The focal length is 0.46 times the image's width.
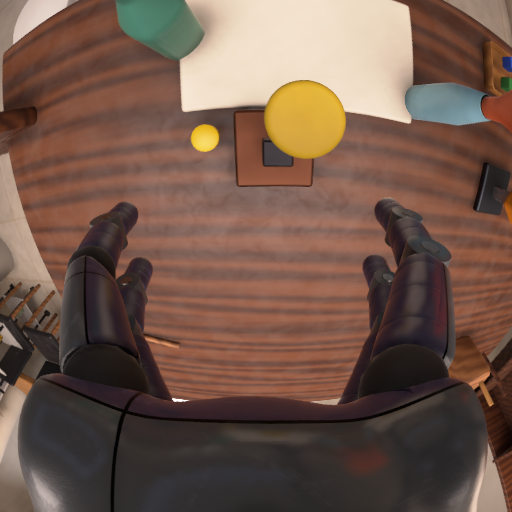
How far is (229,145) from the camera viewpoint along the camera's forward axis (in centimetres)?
31.7

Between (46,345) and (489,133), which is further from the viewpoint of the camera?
(46,345)

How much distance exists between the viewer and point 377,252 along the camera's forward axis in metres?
0.412

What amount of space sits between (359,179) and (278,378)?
1.941 feet

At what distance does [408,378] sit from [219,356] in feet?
2.019

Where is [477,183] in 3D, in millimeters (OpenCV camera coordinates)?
(459, -150, 320)

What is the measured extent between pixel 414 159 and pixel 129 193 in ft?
1.598

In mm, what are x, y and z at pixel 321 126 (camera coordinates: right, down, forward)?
(31, -60, 96)

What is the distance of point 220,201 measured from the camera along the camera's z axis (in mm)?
364

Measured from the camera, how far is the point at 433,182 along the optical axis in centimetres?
33.2

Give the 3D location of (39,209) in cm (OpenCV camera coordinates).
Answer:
(-47.4, -10.2, 35.7)

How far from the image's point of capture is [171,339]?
553mm

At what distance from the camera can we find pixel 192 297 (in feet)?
1.550

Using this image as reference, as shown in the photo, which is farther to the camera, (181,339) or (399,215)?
(181,339)

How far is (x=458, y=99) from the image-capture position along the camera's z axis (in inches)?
6.11

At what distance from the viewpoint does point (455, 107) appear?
6.51 inches

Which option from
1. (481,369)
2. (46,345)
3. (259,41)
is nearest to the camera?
(259,41)

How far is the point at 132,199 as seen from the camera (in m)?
0.359

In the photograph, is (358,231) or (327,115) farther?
(358,231)

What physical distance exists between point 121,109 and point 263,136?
0.754 ft

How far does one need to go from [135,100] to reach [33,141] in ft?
0.846

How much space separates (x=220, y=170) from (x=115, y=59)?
263 millimetres

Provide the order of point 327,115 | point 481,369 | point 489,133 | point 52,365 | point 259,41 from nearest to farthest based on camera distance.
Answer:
point 327,115, point 259,41, point 489,133, point 481,369, point 52,365
